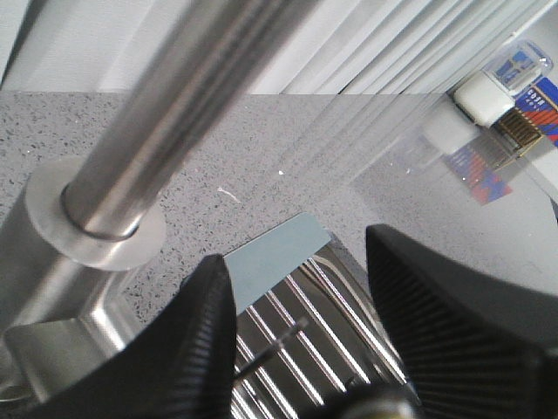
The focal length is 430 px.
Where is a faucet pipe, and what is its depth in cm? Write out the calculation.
Pixel: (174, 114)
Edge pixels: (144, 72), (211, 125)
Span in pixels = sqrt((211 - 144)^2 + (125 - 72)^2) = 85 px
Actual span ≈ 2.2 cm
Depth = focal length * actual span / span in pixels = 430 * 2.2 / 85 = 11.1 cm
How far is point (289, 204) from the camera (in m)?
0.396
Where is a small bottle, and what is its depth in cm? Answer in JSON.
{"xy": [501, 78], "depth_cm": 146.4}
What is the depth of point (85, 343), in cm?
13.5
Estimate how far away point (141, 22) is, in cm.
26.1
